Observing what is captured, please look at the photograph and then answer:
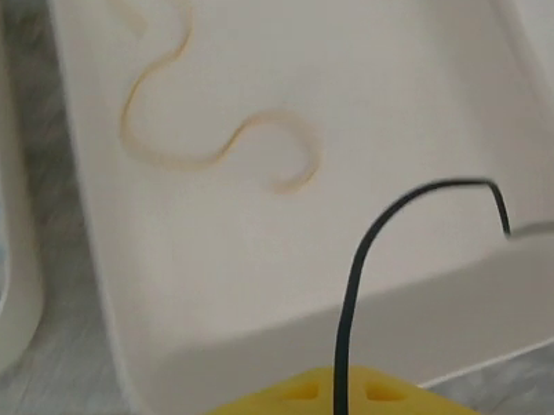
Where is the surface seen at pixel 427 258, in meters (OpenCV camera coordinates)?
(0.097, 0.033, 0.339)

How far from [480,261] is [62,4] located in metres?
0.293

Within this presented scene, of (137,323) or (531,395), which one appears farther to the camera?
(531,395)

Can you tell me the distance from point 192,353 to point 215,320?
0.022 meters

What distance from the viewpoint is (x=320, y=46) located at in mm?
385

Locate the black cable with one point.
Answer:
(354, 277)

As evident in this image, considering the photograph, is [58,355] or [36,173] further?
[36,173]

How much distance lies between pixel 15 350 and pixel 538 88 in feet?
1.038

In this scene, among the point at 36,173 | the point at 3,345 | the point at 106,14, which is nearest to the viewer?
the point at 3,345

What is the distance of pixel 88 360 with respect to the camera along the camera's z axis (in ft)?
1.028

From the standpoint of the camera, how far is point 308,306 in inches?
12.83

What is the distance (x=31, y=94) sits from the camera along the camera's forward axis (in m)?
0.362

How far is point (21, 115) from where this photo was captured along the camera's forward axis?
35.6 cm

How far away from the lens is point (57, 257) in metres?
0.331

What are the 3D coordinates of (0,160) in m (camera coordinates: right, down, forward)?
(-0.132, -0.023, 0.272)

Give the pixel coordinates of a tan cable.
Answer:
[206, 160]

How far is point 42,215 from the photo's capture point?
0.337 m

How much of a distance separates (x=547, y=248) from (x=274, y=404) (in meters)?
0.291

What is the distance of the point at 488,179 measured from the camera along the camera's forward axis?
0.355 metres
